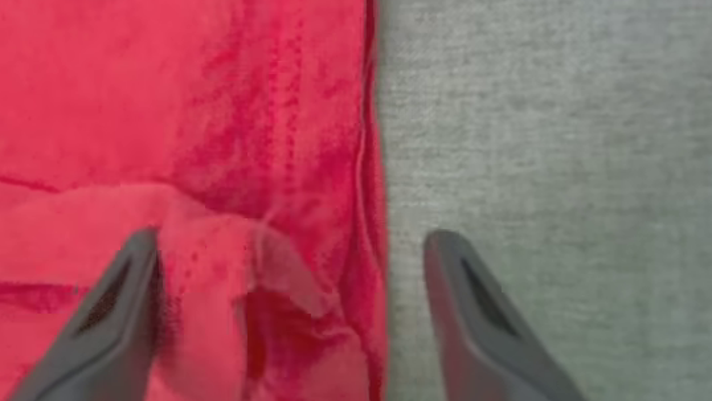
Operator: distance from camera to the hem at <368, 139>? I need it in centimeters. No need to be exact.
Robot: 13
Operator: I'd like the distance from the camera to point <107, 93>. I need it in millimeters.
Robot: 128
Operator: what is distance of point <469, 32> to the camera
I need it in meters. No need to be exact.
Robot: 0.13
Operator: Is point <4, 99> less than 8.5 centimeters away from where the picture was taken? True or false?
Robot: false
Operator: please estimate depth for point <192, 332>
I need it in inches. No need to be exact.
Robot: 4
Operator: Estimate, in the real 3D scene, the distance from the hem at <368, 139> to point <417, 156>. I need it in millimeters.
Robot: 10
